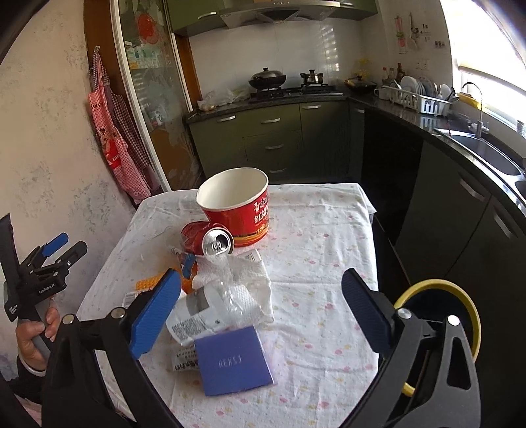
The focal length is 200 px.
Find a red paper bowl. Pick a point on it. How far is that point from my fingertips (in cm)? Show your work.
Where the fingertips would meet: pixel (262, 271), depth ≈ 12.9 cm
Red paper bowl: pixel (238, 206), depth ≈ 31.0 cm
Forward = object depth - fingertip depth = 31.0 - 12.9 = 18.1 cm
Right of the fingertips ≈ -3.5 cm
Down from the fingertips ≈ -5.1 cm
Total distance = √(forward² + right² + down²) = √(18.1² + (-3.5)² + (-5.1)²) = 19.1 cm
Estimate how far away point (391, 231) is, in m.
1.021
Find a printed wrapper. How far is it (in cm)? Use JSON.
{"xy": [194, 324], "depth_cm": 20.2}
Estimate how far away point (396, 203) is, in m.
0.918
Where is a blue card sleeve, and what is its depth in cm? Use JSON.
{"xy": [231, 361], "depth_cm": 17.8}
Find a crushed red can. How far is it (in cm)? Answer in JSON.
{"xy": [210, 242], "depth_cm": 29.3}
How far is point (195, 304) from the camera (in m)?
0.213
